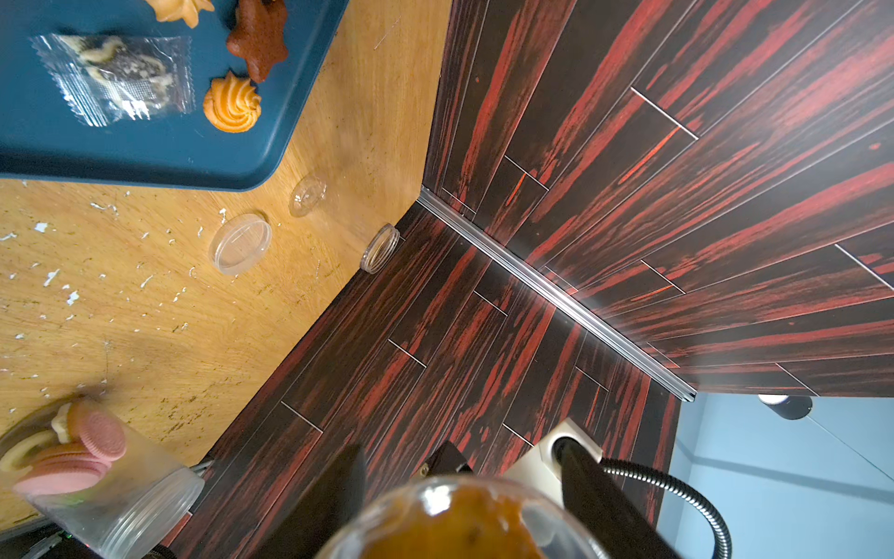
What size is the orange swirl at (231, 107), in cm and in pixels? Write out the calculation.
Real span ≈ 3.8 cm
Opposite edges: (224, 131), (242, 78)
Apparent span = √((242 - 224)² + (131 - 78)²) = 56 px
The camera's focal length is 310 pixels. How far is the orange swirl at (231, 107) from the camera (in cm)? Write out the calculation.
Distance = focal length × real span / apparent span = 310 × 3.8 / 56 = 21.0 cm
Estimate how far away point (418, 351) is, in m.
0.758
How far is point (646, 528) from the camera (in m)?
0.064
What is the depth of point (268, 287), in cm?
43.9
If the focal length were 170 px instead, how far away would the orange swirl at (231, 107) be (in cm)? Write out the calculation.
Distance = focal length × real span / apparent span = 170 × 3.8 / 56 = 11.5 cm
